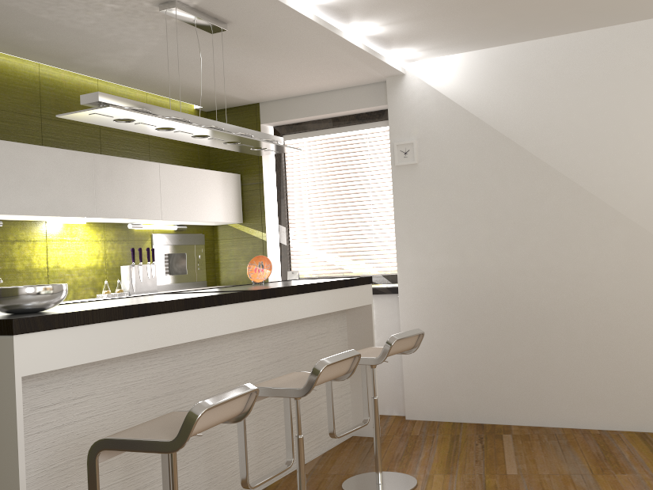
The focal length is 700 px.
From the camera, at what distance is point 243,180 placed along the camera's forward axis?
6.23 m

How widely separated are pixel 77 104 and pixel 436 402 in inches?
135

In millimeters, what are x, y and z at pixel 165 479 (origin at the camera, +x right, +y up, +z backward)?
(-601, -877, -2665)

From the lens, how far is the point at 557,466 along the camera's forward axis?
13.2 feet

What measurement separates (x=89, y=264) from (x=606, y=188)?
366 centimetres

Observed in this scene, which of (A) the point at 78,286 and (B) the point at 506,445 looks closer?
(B) the point at 506,445

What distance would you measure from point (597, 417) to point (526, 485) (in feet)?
4.24

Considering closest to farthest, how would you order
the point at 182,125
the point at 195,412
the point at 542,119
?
the point at 195,412 < the point at 182,125 < the point at 542,119

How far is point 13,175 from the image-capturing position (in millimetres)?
4166

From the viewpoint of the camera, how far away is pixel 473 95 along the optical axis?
203 inches

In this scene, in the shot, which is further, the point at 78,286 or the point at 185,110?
the point at 185,110

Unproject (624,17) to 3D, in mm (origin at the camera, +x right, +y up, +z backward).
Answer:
(1961, 1499, -4527)

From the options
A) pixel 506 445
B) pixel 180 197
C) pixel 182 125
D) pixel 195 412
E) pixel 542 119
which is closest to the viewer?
pixel 195 412

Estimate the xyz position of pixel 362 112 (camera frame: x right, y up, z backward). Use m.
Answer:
(0.30, 1.11, -5.86)

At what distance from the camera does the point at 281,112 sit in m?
6.05

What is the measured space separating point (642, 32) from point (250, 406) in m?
3.75

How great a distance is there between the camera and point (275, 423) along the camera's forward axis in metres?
4.15

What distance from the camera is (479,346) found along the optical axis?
16.9 ft

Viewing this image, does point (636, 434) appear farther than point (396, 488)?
Yes

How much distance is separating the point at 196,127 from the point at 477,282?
2504 millimetres

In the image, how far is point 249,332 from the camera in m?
3.96

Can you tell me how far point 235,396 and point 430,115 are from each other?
11.5 ft

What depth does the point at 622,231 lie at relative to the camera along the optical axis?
4682mm
